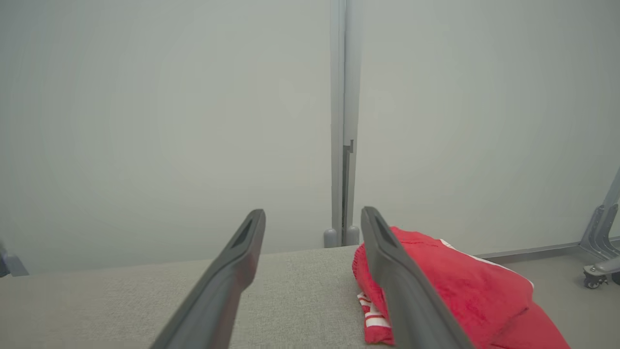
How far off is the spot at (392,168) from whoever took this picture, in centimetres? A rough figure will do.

67 cm

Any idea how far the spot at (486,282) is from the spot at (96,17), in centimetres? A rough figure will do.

77 cm

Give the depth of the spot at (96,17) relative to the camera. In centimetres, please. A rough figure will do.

44 cm

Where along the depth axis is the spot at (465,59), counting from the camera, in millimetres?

574 mm

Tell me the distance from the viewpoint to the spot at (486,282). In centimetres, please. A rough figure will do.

24 cm

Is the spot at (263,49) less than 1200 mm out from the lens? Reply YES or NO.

YES

